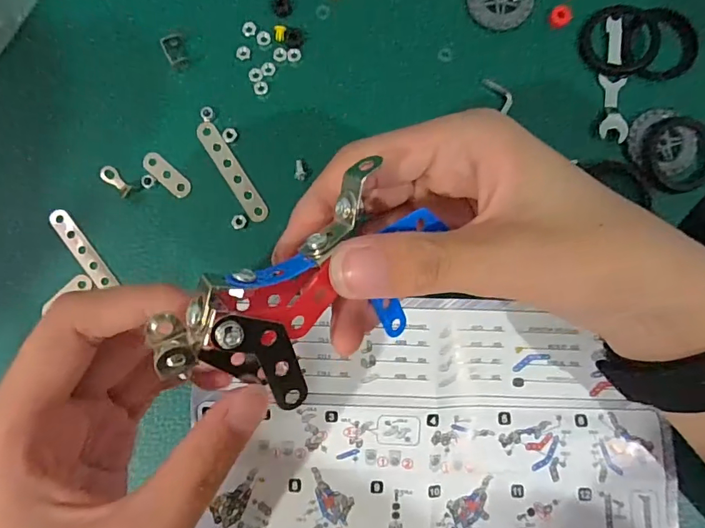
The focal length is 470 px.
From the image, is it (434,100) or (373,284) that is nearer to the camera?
(373,284)

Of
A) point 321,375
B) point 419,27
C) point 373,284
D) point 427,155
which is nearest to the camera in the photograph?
point 373,284

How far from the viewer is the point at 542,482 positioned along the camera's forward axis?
0.229m

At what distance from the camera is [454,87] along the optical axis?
0.800 ft

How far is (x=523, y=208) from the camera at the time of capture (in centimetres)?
14.2

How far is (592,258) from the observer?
13.6 centimetres

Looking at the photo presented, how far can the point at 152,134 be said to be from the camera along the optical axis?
0.240 m

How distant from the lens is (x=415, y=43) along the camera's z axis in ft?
0.809

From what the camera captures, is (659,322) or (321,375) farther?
(321,375)

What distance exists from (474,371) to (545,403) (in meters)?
0.038

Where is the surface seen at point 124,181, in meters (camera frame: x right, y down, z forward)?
(-0.118, -0.042, 0.238)

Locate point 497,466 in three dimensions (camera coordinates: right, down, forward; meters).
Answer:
(0.070, 0.098, 0.230)

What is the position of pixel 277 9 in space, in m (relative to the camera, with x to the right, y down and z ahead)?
(-0.039, -0.134, 0.244)

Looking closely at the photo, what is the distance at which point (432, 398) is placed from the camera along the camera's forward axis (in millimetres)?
223

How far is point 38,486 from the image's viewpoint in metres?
0.120

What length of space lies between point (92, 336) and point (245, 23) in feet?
0.610

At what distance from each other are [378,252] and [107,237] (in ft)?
0.568

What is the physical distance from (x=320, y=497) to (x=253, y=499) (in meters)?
0.032

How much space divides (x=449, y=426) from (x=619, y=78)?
0.197 m

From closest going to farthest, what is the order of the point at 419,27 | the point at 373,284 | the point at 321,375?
the point at 373,284, the point at 321,375, the point at 419,27

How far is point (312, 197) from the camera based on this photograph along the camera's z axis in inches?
5.71

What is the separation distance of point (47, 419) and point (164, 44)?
192mm
